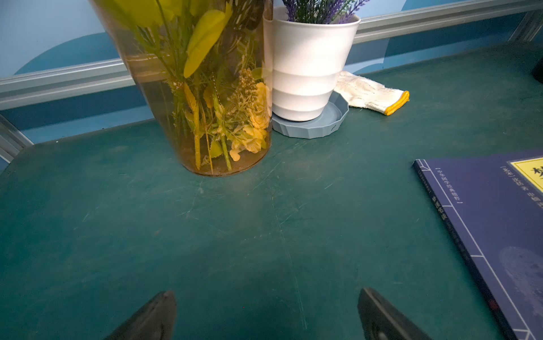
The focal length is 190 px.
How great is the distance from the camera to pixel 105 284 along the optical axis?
16.6 cm

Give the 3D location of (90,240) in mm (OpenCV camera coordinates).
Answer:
(-181, 61, 193)

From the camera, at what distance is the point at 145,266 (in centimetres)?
17.3

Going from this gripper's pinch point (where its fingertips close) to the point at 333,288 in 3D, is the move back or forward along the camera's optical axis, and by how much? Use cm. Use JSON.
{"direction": "forward", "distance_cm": 5.7}

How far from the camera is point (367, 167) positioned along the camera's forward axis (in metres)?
0.228

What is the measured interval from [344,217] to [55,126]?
0.461 metres

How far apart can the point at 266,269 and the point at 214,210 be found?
80mm

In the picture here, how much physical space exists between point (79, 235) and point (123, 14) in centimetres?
20.1

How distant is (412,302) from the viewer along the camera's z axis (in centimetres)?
14.4

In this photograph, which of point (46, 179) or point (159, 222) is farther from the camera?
point (46, 179)

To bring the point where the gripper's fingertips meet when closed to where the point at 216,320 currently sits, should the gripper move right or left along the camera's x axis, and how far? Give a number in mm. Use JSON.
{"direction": "left", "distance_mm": 40}

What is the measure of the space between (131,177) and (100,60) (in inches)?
7.78

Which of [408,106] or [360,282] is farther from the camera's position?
[408,106]

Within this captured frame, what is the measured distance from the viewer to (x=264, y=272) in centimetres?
16.3

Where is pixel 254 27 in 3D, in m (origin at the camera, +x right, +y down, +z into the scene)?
(-0.012, -0.111, 0.153)

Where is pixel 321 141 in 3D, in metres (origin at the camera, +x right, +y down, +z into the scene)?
(0.072, -0.043, 0.260)

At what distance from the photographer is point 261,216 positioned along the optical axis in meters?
0.197

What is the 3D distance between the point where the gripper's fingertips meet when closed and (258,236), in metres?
0.089

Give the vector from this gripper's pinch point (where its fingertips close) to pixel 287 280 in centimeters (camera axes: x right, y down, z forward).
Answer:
(1.6, 3.1, 6.3)

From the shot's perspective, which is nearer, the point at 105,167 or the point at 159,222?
the point at 159,222

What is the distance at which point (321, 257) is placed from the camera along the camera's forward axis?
0.167m

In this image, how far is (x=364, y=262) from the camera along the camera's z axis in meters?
0.163

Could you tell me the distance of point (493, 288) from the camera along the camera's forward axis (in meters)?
0.141

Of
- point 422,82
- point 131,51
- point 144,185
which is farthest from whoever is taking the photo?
point 422,82

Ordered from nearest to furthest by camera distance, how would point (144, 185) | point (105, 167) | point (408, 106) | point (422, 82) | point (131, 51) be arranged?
point (131, 51) → point (144, 185) → point (105, 167) → point (408, 106) → point (422, 82)

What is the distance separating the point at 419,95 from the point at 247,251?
14.41 inches

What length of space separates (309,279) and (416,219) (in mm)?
120
